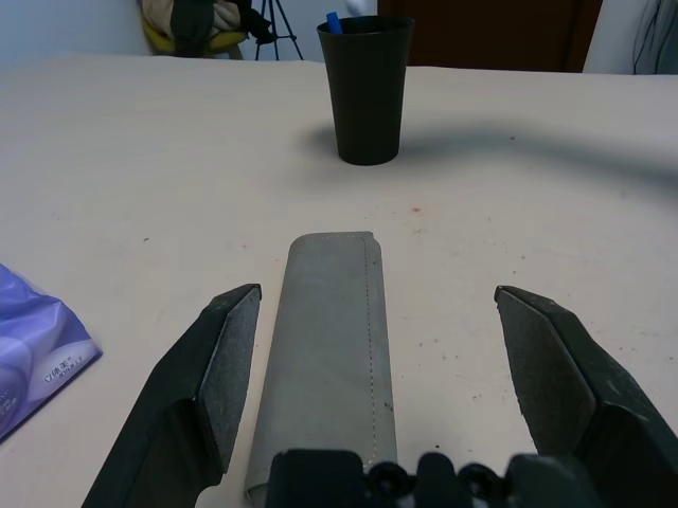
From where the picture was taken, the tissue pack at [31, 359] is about 19.0 centimetres away.
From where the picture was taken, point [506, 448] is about 17.2 centimetres away.
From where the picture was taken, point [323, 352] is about 18.8 centimetres away.
